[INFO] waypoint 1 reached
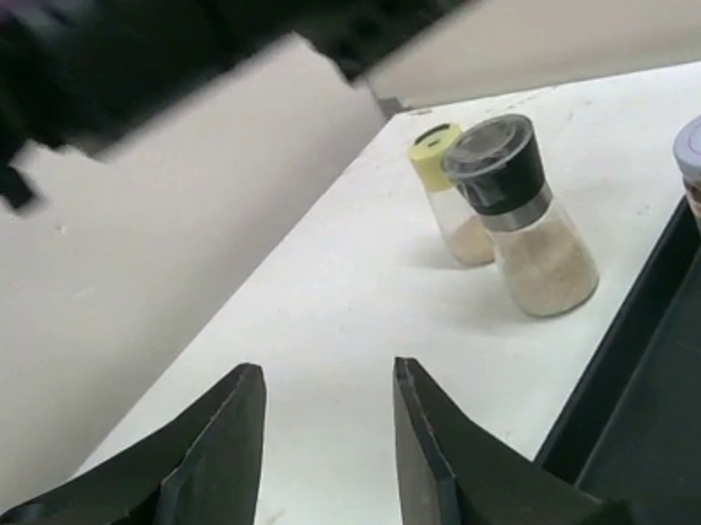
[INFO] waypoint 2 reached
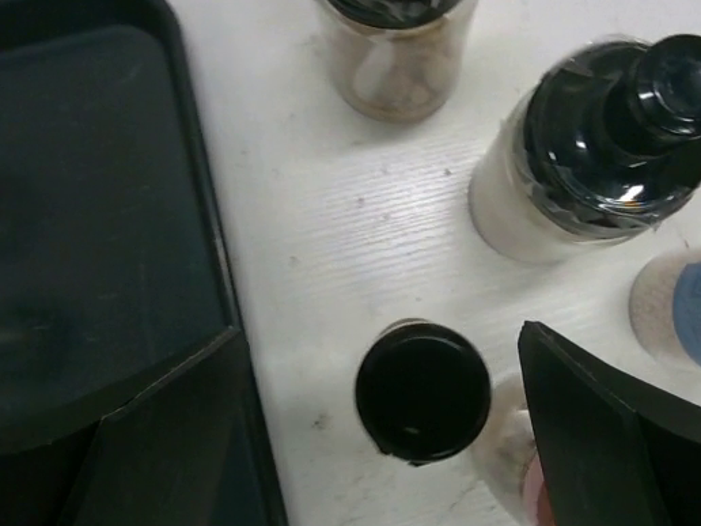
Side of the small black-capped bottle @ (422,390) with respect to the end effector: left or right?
To reach the small black-capped bottle @ (422,390), the hand has to go right.
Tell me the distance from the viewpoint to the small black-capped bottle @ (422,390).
The small black-capped bottle @ (422,390) appears at a camera distance of 6.0 inches.
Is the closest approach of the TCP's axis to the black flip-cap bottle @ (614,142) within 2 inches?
No.
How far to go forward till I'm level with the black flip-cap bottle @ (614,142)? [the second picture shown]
The fingertips would draw level with the black flip-cap bottle @ (614,142) after a forward move of 1.5 inches.
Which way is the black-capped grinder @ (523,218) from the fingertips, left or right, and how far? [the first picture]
Lining my fingers up with the black-capped grinder @ (523,218) takes a sideways move of 4.6 inches right.
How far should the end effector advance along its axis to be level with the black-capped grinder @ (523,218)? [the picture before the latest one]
The black-capped grinder @ (523,218) lies ahead of the gripper tips, along the gripper axis, by 9.3 inches.
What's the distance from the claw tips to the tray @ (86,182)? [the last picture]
The Euclidean distance from the gripper fingertips to the tray @ (86,182) is 7.9 inches.
